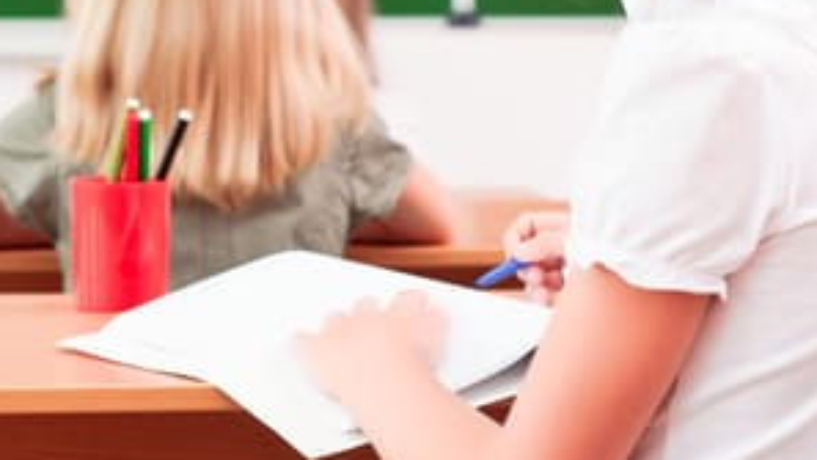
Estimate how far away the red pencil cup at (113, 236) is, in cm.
187.4
